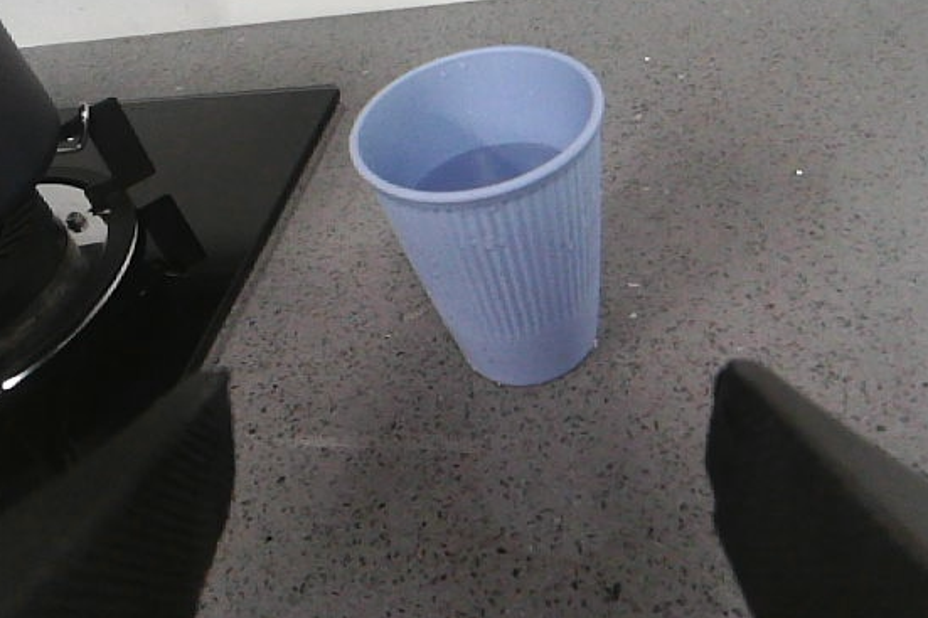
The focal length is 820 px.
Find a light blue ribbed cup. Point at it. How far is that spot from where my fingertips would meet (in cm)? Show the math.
Where the fingertips would meet: at (484, 425), depth ≈ 11.7 cm
Light blue ribbed cup: at (475, 150), depth ≈ 31.1 cm
Ahead = object depth − fingertip depth = 31.1 − 11.7 = 19.4 cm
Right of the fingertips ≈ -0.2 cm
Down from the fingertips ≈ -5.1 cm
Straight-line distance = √(ahead² + right² + down²) = √(19.4² + (-0.2)² + (-5.1)²) = 20.1 cm
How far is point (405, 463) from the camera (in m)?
0.297
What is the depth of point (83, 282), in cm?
39.4
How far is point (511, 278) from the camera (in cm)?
26.2
